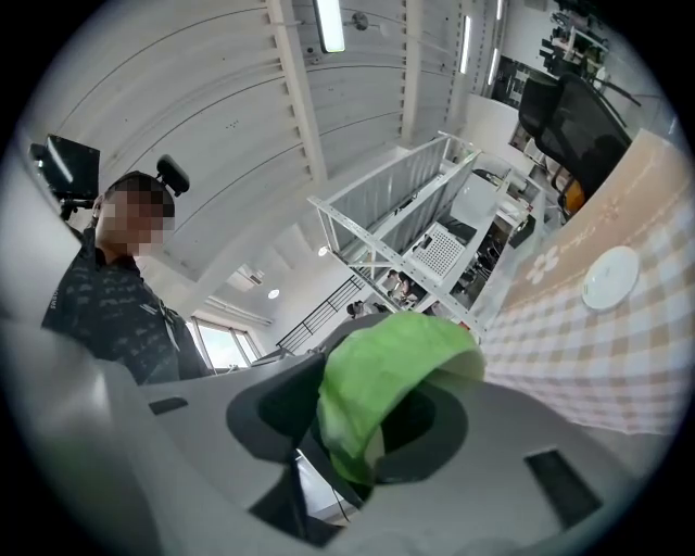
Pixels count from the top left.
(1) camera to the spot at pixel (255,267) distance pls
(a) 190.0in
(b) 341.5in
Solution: (a) 190.0in
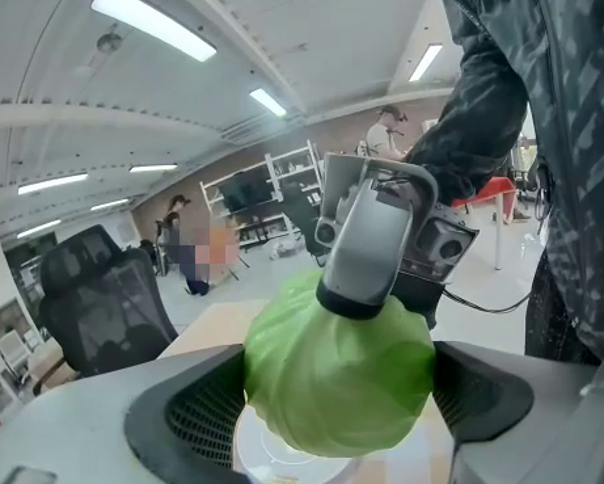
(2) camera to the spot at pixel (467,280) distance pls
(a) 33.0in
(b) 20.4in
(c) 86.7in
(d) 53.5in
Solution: (d) 53.5in
